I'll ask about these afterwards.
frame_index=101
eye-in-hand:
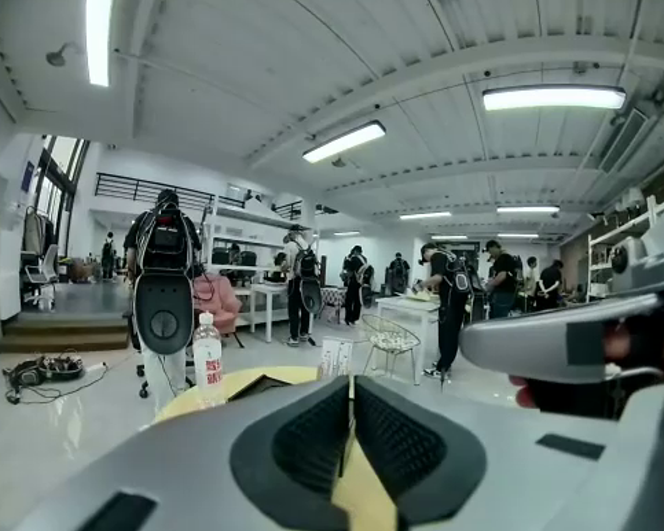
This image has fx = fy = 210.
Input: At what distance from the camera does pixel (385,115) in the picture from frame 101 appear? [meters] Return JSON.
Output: {"result_m": 2.05}
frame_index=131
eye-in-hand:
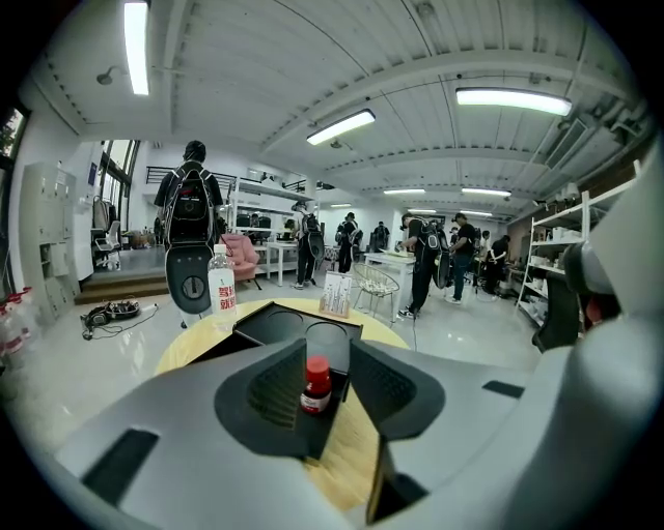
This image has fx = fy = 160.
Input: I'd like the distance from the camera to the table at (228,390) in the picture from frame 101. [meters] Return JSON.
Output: {"result_m": 0.47}
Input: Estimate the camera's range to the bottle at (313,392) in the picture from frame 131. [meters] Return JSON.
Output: {"result_m": 0.17}
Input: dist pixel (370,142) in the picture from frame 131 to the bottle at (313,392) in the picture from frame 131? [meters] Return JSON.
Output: {"result_m": 3.47}
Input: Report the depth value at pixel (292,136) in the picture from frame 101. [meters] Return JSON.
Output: {"result_m": 2.42}
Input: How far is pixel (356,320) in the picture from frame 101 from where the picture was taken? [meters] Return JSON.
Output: {"result_m": 3.82}
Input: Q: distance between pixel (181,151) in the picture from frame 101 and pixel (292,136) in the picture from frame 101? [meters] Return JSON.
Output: {"result_m": 1.77}
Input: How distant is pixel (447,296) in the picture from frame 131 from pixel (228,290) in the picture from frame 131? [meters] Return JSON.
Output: {"result_m": 3.58}
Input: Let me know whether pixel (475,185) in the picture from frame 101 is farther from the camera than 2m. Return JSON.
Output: {"result": true}
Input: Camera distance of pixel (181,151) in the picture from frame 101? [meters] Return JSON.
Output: {"result_m": 2.63}
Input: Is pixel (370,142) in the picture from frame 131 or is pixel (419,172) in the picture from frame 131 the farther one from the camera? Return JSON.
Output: {"result": "pixel (419,172) in the picture from frame 131"}
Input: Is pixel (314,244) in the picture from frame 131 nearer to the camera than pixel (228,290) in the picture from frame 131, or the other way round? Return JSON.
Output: {"result": "pixel (228,290) in the picture from frame 131"}
